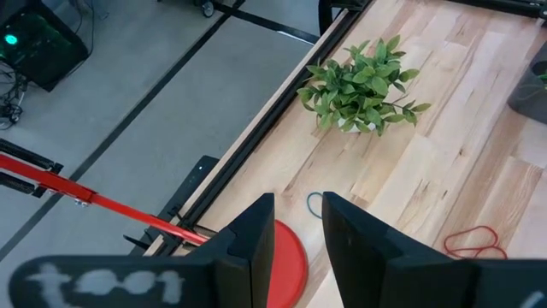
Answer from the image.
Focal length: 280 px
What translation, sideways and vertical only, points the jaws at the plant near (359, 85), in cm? right 10.7, up 1.6
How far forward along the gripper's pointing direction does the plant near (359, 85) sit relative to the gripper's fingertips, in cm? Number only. 30.3
